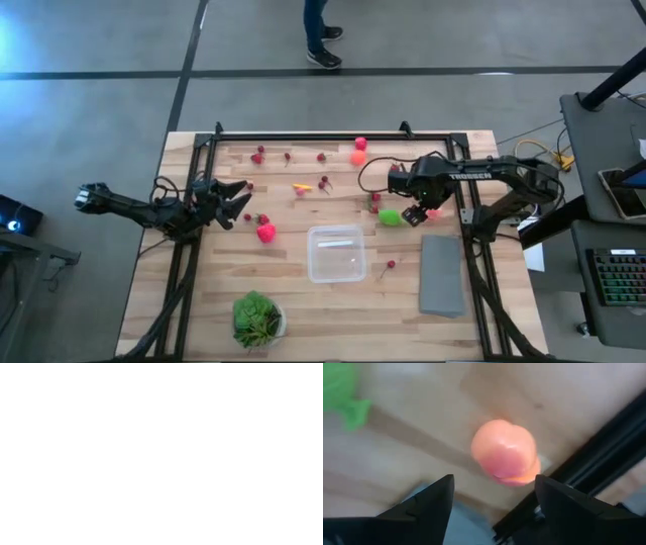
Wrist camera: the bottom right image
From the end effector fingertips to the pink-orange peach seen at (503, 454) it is three centimetres.
